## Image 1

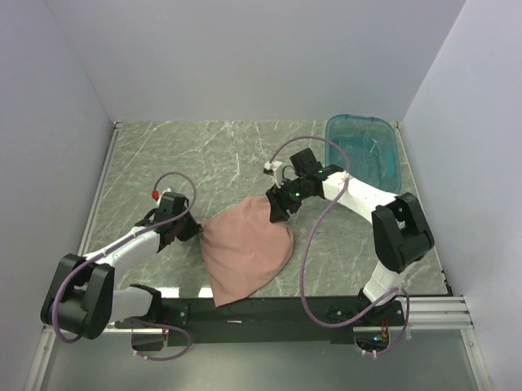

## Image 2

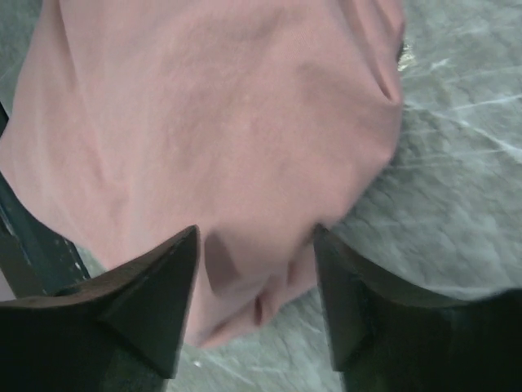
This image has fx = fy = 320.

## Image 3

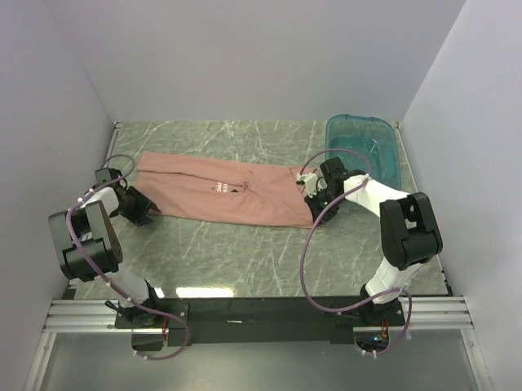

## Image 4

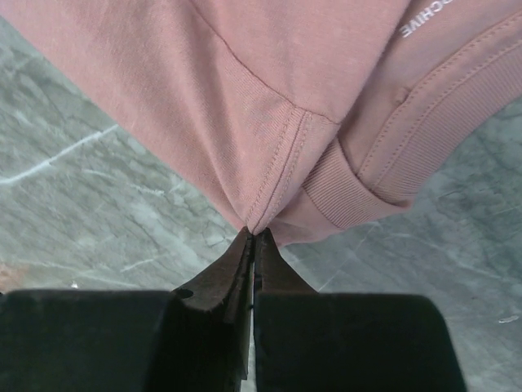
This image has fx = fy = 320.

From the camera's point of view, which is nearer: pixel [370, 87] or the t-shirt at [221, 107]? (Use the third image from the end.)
Pixel [370, 87]
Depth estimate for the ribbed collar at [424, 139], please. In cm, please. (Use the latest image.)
~11 centimetres
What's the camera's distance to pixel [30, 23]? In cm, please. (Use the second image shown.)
~27 centimetres
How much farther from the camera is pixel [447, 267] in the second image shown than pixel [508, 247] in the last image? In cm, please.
5 centimetres
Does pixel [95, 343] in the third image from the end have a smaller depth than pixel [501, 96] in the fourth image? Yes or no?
Yes
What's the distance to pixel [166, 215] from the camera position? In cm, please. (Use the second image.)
~16 centimetres
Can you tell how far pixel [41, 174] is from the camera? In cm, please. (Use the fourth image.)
~18 centimetres
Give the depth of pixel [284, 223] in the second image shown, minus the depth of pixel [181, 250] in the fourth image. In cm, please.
-4 centimetres
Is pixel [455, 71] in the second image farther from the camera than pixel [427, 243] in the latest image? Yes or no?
Yes
